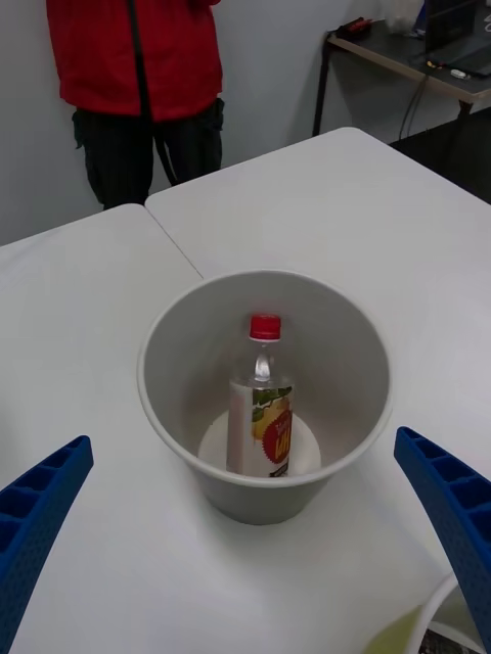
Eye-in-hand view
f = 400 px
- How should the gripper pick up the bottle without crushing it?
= Grip it gently around the sides and lift it straight up so it clears the rim.
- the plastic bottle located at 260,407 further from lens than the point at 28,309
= No
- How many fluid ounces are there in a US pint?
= There are 16 US fluid ounces in a US pint.
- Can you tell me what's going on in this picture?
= A small bottle with a red cap stands inside a gray round bin on a white table, with blue gripper fingers on either side and a person in a red jacket behind.
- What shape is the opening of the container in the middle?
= Round
